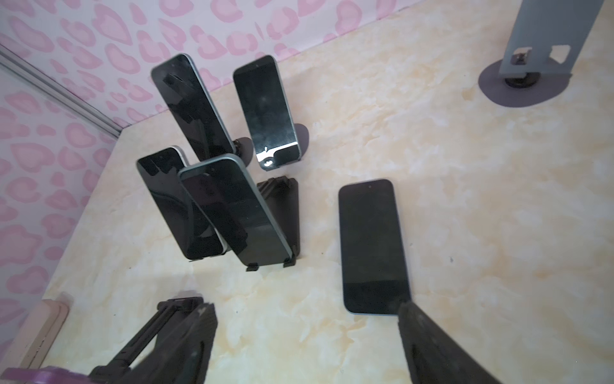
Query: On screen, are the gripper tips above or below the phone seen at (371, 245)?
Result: below
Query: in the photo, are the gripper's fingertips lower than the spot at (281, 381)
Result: no
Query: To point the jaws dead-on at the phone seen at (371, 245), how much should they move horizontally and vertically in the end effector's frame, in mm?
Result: 81 mm right, 79 mm down
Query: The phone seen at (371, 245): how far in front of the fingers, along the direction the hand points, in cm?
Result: roughly 13.7 cm
